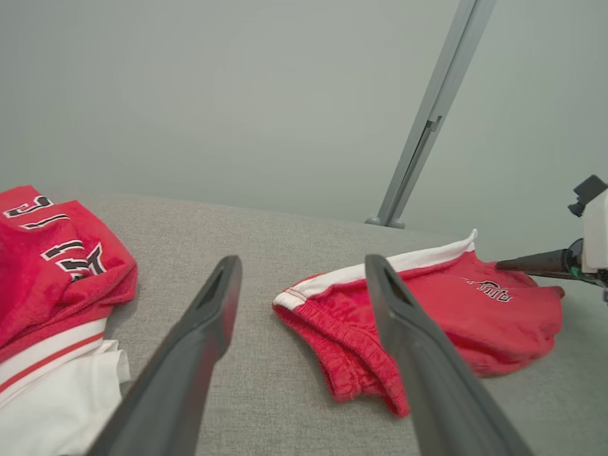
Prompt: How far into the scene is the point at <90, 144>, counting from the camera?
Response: Approximately 0.614 metres

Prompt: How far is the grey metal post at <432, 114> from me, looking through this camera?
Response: Approximately 0.662 metres

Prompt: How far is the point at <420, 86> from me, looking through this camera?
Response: Approximately 0.620 metres

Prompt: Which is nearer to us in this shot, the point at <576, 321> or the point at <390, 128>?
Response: The point at <576, 321>

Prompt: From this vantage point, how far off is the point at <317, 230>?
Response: Approximately 0.420 metres

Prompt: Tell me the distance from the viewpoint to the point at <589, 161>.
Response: Approximately 0.733 metres

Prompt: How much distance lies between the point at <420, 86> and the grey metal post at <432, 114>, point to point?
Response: Approximately 0.073 metres

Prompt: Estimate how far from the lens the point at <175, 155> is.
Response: Approximately 0.646 metres

